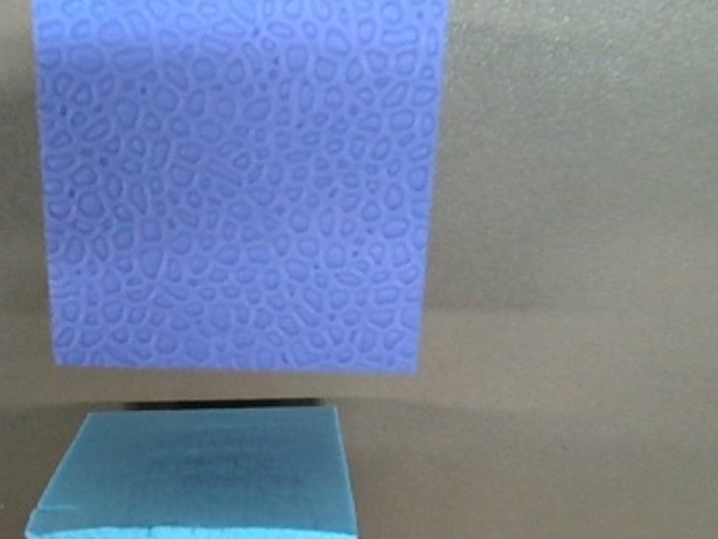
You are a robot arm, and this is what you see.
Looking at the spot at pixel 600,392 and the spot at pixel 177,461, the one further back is the spot at pixel 600,392.
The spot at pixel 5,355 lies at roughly 0.186m from the camera.
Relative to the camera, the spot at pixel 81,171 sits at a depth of 0.119m.
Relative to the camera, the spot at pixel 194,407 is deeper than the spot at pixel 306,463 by 0.036m.
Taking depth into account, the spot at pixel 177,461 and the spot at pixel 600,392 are 0.105m apart.
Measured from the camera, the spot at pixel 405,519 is 0.206m away.
